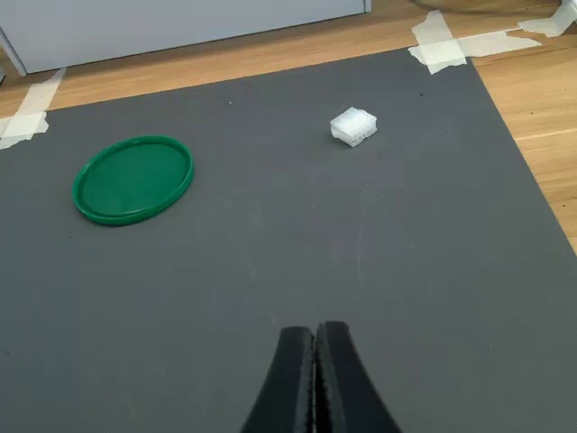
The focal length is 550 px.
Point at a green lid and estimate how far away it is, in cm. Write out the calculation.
Pixel: (134, 178)
Endpoints: (73, 202), (192, 158)
Span in the image = √((192 − 73)² + (202 − 158)²) = 127 px
Real span ≈ 8.8 cm
Depth = focal length × real span ÷ span in the image = 550 × 8.8 ÷ 127 = 38.1 cm
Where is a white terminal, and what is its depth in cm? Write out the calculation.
Pixel: (354, 125)
Endpoints: (336, 138), (371, 114)
Span in the image = √((371 − 336)² + (138 − 114)²) = 42 px
Real span ≈ 3.0 cm
Depth = focal length × real span ÷ span in the image = 550 × 3.0 ÷ 42 = 39.3 cm
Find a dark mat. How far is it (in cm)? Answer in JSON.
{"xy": [270, 262], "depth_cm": 33.1}
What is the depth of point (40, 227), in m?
0.388
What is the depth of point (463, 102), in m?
0.402
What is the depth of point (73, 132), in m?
0.462
